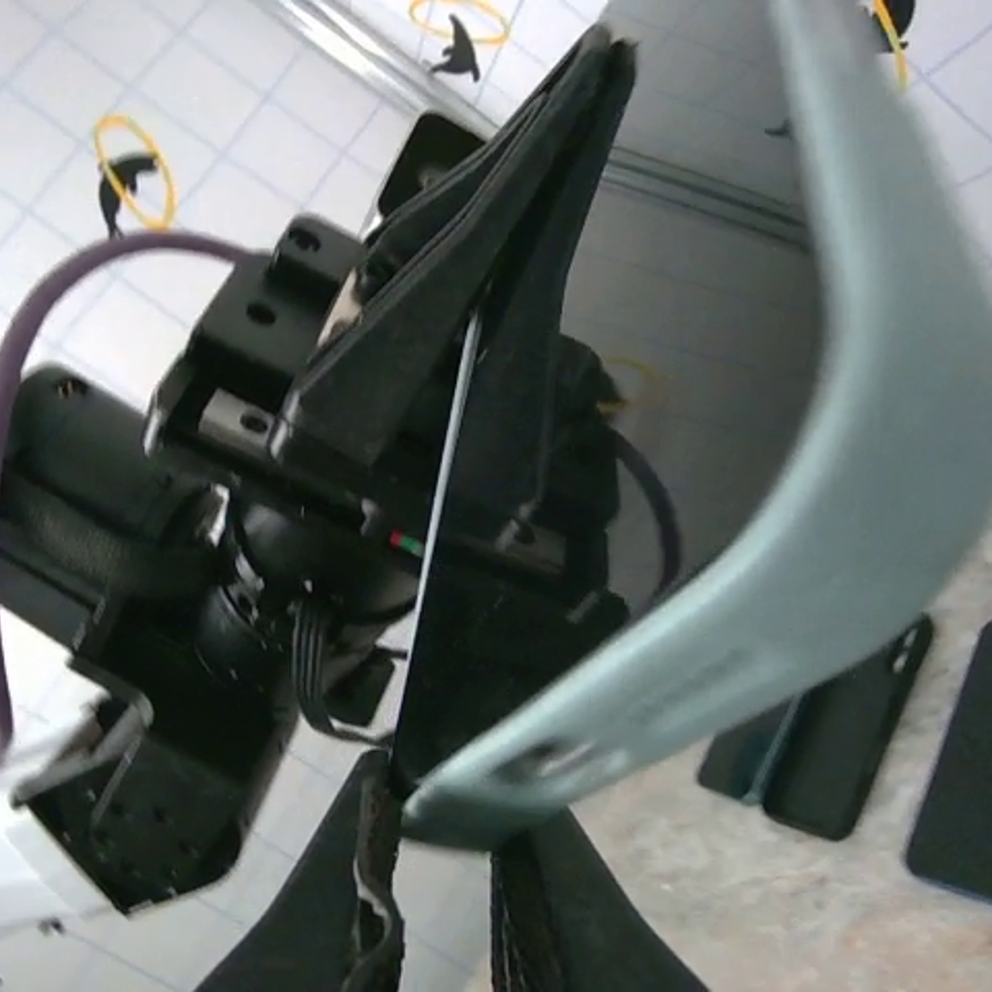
### Which way must you shift to be aligned with the dark phone at (988, 827): left or right?
right

### In this camera frame, is the dark phone at (988, 827) above or below where the gripper is pointing, i.e. should it move up or down?
down

